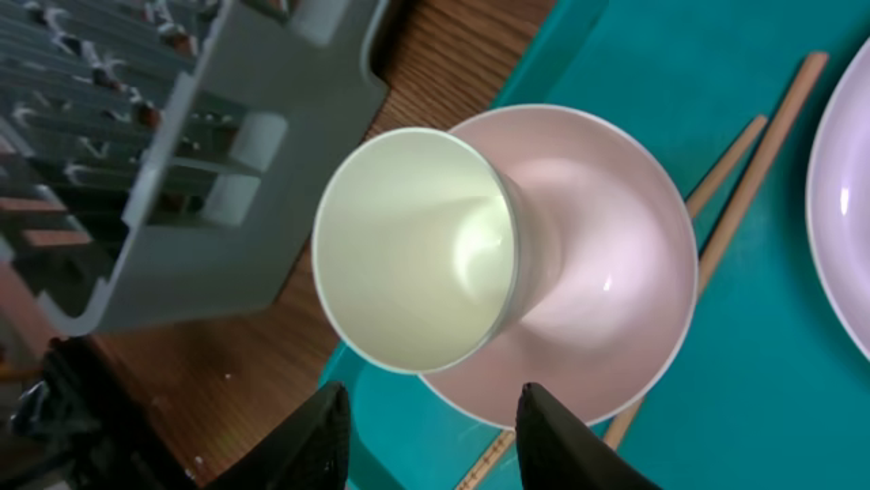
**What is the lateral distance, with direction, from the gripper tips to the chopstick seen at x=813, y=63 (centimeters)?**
14.2 centimeters right

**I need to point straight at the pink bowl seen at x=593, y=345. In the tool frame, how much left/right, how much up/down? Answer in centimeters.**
6.5 centimeters right, then 4.0 centimeters down

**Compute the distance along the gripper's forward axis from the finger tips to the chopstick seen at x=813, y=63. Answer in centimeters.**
approximately 10.5 centimeters

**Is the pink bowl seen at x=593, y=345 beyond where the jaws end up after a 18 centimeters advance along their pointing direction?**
no

